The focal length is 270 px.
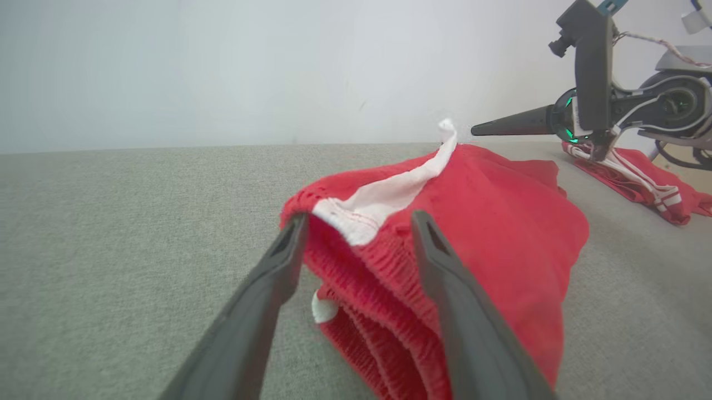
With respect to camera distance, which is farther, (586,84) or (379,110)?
(379,110)

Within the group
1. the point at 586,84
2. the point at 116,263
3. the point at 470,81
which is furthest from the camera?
the point at 470,81

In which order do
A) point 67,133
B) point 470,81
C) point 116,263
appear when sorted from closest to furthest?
point 116,263 < point 67,133 < point 470,81

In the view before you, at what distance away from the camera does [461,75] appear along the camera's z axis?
0.525 meters

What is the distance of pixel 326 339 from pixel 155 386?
0.080m

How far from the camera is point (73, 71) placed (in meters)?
0.334

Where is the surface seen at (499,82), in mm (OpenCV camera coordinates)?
(303, -273, 562)

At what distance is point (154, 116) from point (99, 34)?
0.115 metres

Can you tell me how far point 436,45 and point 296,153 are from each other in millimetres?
349

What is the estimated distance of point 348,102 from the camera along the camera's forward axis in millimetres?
486

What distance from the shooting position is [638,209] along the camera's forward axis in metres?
0.350

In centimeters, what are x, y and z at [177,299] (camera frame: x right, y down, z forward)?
(-9.8, 4.9, 14.7)

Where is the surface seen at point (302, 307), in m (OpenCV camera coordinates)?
(-0.031, 0.056, 0.156)

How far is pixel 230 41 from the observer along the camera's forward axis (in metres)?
0.375

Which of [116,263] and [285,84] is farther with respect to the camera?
[285,84]

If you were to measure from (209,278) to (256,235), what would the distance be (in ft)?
0.142

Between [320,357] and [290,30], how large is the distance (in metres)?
0.433

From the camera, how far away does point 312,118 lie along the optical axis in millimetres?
485

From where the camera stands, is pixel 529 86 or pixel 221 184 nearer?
pixel 221 184

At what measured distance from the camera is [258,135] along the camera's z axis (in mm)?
470

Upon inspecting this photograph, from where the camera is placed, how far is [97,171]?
22.6 cm

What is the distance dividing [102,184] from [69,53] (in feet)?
0.877

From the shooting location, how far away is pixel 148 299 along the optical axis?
14.4cm
